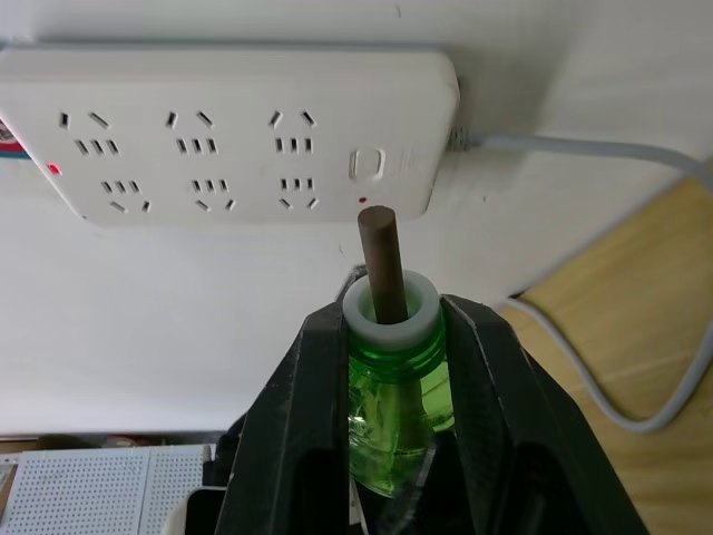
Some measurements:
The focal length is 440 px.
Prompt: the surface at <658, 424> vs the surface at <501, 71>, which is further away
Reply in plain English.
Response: The farther one is the surface at <658, 424>.

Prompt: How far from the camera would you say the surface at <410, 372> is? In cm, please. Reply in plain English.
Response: Close to 9.1 centimetres.

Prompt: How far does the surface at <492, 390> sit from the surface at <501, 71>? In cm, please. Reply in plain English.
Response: I'd say 18.1 centimetres.

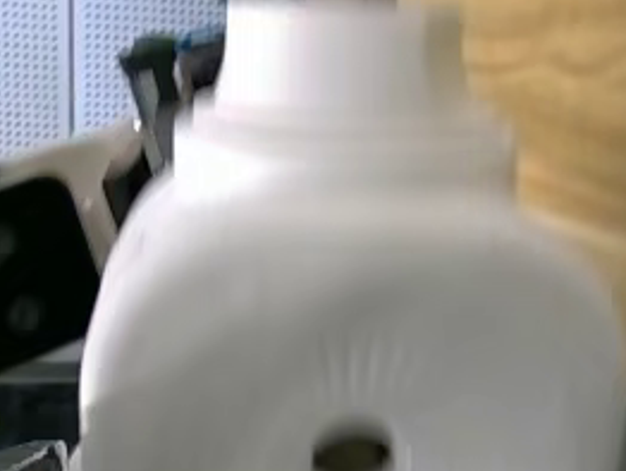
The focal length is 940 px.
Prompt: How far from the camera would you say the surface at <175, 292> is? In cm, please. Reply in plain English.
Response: Close to 9.3 centimetres.

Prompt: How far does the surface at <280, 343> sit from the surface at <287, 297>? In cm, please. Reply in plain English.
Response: I'd say 0.5 centimetres.

